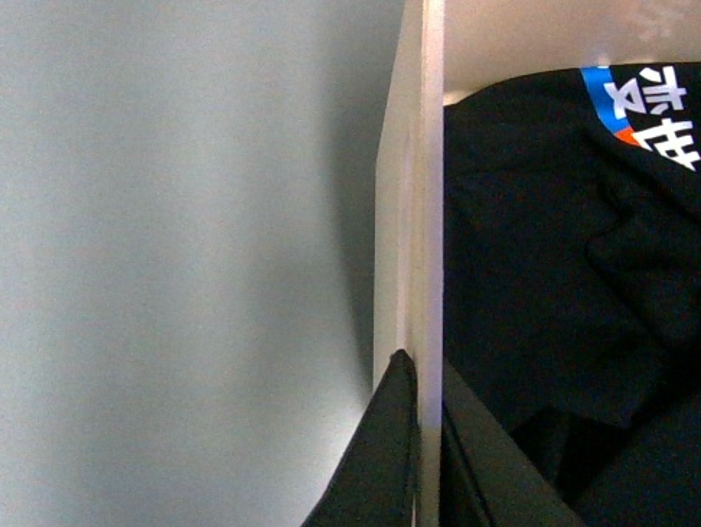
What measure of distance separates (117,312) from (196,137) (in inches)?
4.62

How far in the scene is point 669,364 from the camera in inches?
10.60

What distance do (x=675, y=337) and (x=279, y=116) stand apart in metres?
0.254

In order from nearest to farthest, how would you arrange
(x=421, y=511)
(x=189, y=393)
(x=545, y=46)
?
(x=421, y=511)
(x=545, y=46)
(x=189, y=393)

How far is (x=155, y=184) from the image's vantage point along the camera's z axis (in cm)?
35.7

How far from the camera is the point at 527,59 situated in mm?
267

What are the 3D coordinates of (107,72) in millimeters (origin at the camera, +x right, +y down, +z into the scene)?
(-154, -121, 364)

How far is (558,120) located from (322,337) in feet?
0.585

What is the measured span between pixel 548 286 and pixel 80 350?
0.882 ft

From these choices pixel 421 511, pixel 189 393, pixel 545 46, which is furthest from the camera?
pixel 189 393

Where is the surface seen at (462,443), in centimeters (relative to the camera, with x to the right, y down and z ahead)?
(1.5, 2.4, 7.6)

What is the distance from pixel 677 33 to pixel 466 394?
242 mm

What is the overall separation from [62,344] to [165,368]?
6.3 cm

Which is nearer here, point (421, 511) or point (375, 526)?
point (375, 526)

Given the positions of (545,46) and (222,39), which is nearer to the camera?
(545,46)

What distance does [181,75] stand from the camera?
1.198 ft

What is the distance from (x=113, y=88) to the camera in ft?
1.193

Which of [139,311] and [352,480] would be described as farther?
[139,311]

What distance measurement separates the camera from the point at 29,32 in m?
0.366

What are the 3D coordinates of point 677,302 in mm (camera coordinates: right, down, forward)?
(154, 18, 268)

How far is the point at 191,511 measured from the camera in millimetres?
334

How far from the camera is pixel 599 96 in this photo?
0.283m

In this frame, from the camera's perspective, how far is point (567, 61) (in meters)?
0.273
